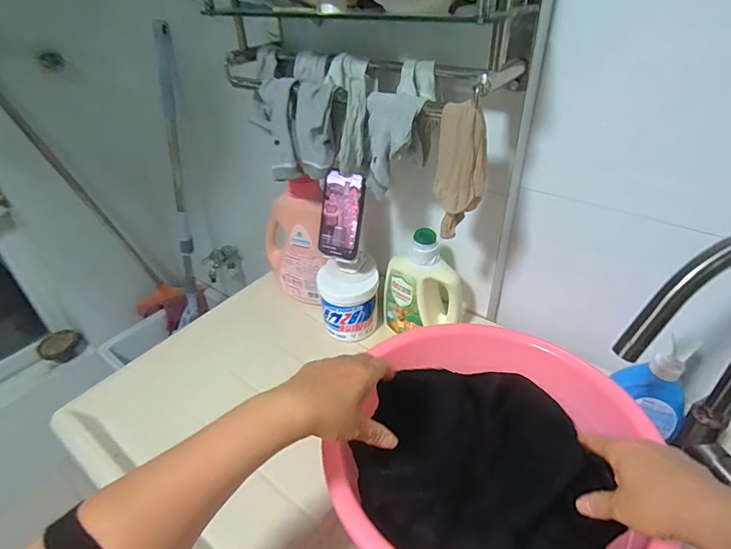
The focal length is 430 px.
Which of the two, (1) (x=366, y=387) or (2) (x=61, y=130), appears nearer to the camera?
(1) (x=366, y=387)

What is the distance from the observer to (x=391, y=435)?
43.1 centimetres

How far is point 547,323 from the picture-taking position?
789 millimetres

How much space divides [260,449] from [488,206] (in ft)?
1.63

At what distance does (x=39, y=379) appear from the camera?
150.5 cm

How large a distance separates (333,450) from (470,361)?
26.6 centimetres

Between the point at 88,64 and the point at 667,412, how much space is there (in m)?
1.62

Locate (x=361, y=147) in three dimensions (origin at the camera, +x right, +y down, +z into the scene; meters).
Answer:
(-0.005, -0.175, 0.590)

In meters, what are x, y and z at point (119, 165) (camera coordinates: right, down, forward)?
(-0.833, -0.370, 1.455)

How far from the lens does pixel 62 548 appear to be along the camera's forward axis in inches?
11.31

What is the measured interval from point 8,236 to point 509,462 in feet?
5.25

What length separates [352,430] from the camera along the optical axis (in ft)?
1.27

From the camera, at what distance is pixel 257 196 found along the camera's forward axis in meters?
1.32

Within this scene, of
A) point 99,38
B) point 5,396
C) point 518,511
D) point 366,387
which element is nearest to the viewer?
point 366,387

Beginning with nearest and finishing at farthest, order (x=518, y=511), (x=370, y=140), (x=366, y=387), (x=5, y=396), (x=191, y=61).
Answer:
(x=366, y=387)
(x=518, y=511)
(x=370, y=140)
(x=191, y=61)
(x=5, y=396)

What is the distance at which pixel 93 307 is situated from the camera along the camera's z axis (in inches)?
67.92

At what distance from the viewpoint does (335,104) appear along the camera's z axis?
0.61 m

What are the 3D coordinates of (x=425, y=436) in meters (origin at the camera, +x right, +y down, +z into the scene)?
(0.072, 0.196, 0.520)

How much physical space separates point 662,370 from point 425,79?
0.49 meters

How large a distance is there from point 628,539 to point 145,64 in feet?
5.35

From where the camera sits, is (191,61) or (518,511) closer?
(518,511)

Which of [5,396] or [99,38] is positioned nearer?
[99,38]

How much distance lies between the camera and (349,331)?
32.04 inches
